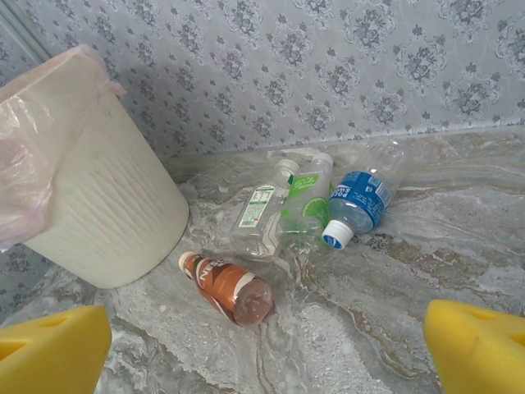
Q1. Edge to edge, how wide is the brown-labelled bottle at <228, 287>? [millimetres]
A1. 52

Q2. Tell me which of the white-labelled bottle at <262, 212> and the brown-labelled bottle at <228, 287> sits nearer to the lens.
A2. brown-labelled bottle

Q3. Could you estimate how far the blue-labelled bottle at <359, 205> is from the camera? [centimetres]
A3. 36.1

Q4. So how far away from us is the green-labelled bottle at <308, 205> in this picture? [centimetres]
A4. 39.2

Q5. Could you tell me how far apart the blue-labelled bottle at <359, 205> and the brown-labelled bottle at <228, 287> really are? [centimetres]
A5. 17.1

